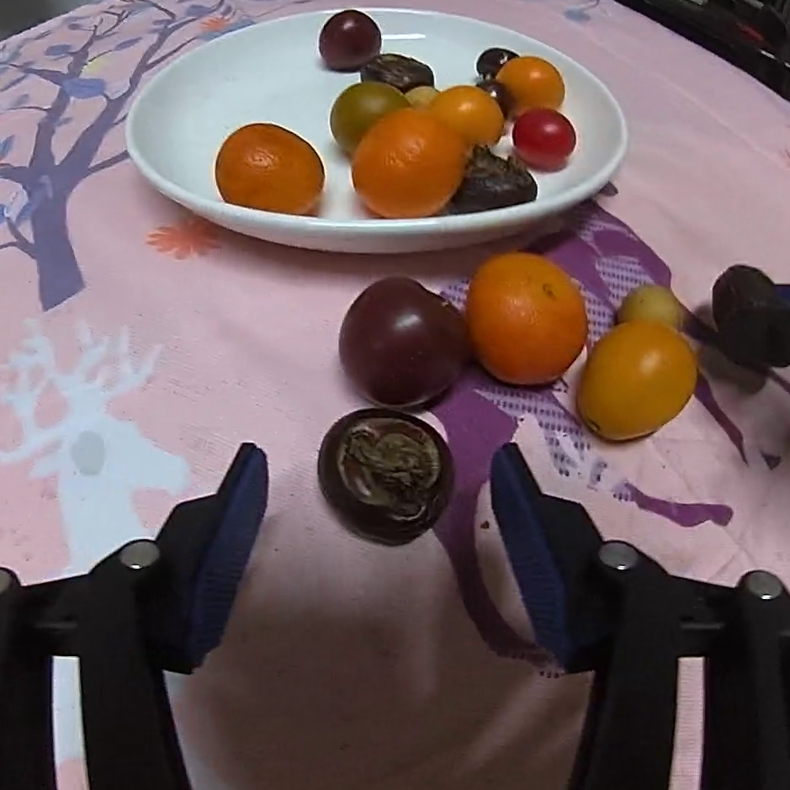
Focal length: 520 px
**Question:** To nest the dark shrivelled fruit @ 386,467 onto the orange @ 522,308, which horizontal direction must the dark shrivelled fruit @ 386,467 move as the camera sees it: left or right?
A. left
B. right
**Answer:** B

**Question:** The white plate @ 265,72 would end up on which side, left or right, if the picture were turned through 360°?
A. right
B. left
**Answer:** B

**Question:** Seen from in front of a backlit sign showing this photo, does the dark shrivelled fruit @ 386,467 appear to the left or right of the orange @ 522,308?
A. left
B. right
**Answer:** A

